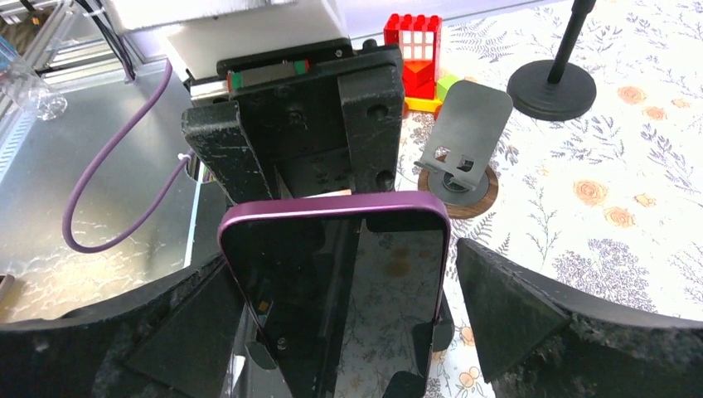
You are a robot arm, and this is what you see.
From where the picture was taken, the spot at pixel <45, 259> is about 0.462 meters away.
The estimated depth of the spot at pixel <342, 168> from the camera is 0.176 meters.
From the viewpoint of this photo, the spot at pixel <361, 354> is 0.144 meters away.
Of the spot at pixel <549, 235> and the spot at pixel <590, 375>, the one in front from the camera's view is the spot at pixel <590, 375>.
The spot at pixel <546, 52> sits 0.546 meters from the camera.
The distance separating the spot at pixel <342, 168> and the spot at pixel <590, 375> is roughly 0.130 meters.
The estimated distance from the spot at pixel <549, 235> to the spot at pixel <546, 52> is 0.323 meters.
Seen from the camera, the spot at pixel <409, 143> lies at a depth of 0.483 meters.
